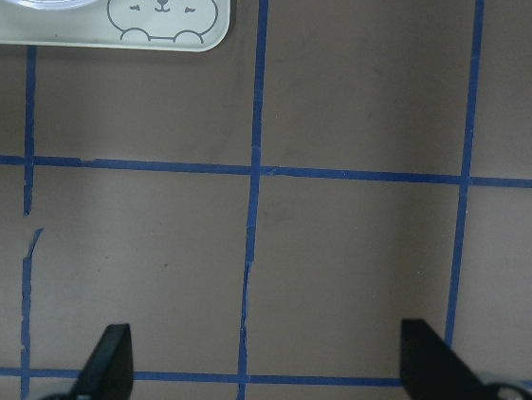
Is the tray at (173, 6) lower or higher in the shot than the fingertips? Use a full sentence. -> The tray at (173, 6) is higher in the shot.
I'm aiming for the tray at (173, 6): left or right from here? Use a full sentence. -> Measured against the claw, the tray lies left.
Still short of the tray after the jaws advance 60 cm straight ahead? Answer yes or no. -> no
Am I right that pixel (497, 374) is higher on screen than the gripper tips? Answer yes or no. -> No.
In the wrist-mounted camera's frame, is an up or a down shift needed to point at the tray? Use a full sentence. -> In the camera picture, the jaws need to travel toward the tray by going up.
